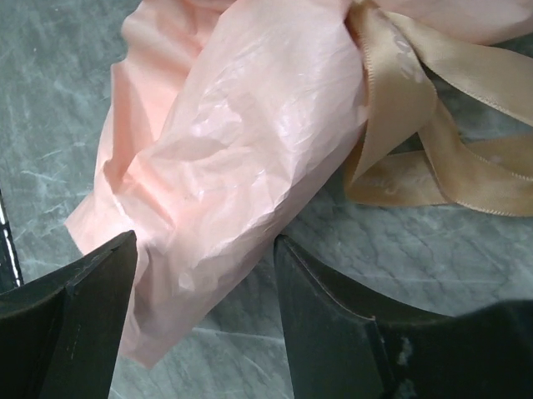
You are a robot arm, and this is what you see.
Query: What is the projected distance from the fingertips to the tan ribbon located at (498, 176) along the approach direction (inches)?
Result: ~1.0 in
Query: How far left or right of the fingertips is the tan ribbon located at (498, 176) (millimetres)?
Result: right: 128 mm
